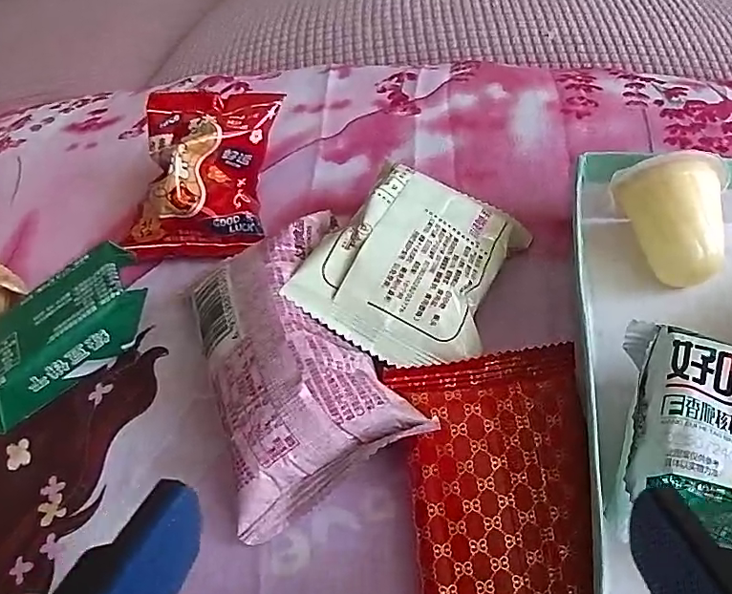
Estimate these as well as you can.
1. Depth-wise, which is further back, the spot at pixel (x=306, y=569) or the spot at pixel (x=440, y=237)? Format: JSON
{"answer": "spot at pixel (x=440, y=237)"}
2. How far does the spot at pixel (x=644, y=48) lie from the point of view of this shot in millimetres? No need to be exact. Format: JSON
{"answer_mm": 313}
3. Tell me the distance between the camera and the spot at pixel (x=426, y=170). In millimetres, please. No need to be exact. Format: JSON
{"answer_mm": 256}
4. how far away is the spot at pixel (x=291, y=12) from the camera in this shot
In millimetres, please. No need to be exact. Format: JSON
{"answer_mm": 415}
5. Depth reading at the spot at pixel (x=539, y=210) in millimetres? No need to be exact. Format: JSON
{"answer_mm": 229}
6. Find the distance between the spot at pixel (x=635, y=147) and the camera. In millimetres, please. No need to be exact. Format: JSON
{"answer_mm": 244}
